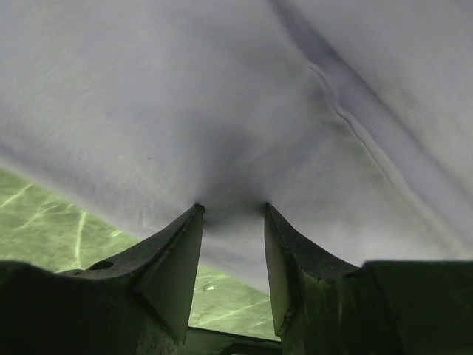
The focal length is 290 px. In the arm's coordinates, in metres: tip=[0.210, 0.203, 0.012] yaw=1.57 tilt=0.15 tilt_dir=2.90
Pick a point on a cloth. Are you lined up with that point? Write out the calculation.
Cloth: at (326, 110)
Going straight down, the gripper lands at: (232, 210)
Gap right in the image ≈ 0.039 m
Gap up in the image ≈ 0.056 m
Image right, in the arm's axes = (cos(yaw), sin(yaw)) = (cos(1.57), sin(1.57)) = (0.001, 1.000)
Image up, in the arm's axes = (-sin(yaw), cos(yaw)) = (-1.000, 0.001)
Move = gap right × image right + gap up × image up = 0.039 × (0.001, 1.000) + 0.056 × (-1.000, 0.001) = (-0.056, 0.039) m
New position = tip + move = (0.210, 0.203) + (-0.056, 0.039) = (0.154, 0.242) m
Distance to move = √((-0.056)² + 0.039²) = 0.068 m
Lined up (within 0.02 m)? 0.068 ≥ 0.02, so no
